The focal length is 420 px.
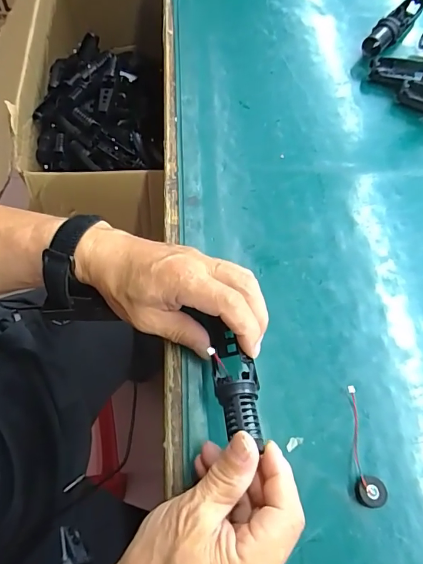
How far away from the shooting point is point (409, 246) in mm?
410

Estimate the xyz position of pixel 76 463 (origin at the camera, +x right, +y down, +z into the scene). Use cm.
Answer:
(-17.7, 23.6, 54.8)

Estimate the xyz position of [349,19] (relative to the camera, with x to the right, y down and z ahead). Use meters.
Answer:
(0.175, -0.332, 0.527)

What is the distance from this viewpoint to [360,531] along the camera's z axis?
314mm

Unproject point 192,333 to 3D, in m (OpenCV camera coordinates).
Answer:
(-0.015, 0.039, 0.323)

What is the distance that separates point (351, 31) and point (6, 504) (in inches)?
25.32

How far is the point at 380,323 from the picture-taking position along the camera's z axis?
14.78 inches

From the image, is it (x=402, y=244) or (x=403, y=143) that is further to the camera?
(x=403, y=143)

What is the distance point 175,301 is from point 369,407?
0.183 m

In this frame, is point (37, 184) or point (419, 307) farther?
point (37, 184)

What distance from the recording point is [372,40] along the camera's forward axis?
19.08 inches

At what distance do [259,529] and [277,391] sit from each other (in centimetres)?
12.4

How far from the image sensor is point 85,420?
548mm

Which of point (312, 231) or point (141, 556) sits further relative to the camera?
point (312, 231)

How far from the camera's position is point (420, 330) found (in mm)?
376

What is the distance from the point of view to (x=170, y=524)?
24.3 cm

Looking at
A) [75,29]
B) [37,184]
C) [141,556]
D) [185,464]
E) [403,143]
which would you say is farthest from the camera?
[75,29]

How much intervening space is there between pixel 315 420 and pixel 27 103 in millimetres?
618

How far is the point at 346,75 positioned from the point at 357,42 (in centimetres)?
5.6

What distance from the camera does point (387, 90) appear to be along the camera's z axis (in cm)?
48.6

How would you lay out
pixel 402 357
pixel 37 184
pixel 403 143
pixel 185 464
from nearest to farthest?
pixel 185 464
pixel 402 357
pixel 403 143
pixel 37 184

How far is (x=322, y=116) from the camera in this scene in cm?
46.2

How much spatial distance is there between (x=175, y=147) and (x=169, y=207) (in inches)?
3.01
